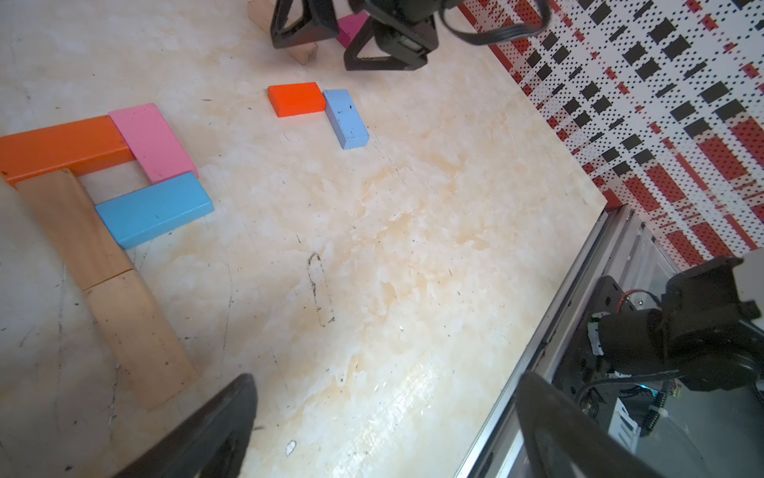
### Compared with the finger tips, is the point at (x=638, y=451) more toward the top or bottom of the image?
The point at (x=638, y=451) is closer to the bottom edge than the finger tips.

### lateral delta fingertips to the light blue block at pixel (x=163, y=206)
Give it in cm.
About 15.3 centimetres left.

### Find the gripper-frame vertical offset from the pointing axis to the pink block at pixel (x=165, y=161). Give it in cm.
In the gripper frame, the vertical correction needed to align with the pink block at pixel (x=165, y=161) is 4.5 centimetres up.

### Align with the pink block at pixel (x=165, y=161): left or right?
Confirmed: left.

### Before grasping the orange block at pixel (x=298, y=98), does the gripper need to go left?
Yep

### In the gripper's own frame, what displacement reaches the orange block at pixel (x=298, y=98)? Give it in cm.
Go 8.6 centimetres left, 8.2 centimetres up and 23.2 centimetres forward.

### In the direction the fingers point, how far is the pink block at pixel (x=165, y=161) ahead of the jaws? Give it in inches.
5.3 inches ahead.

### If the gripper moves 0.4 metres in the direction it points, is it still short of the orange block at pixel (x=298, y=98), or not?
Nope

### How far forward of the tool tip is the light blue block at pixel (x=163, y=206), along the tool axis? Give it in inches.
4.4 inches.

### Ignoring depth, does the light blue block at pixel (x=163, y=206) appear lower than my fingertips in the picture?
Nope.

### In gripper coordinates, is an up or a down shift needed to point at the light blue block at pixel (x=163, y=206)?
Shift up.

